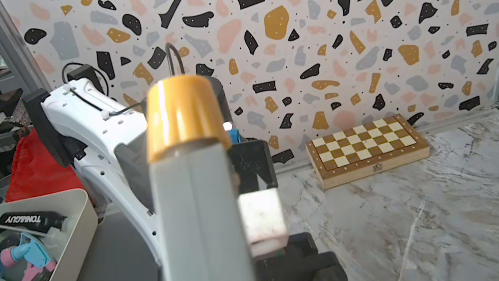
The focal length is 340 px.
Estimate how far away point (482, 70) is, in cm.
82.1
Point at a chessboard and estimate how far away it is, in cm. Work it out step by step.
Pixel: (383, 144)
Edge pixels: (315, 165), (418, 133)
Size in the image = sqrt((418 - 315)^2 + (165 - 133)^2) = 108 px
Physical size: about 24.1 cm
Distance from the camera = focal length * physical size / size in the image = 340 * 24.1 / 108 = 75.9 cm
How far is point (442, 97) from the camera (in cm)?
84.4
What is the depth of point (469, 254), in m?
0.545
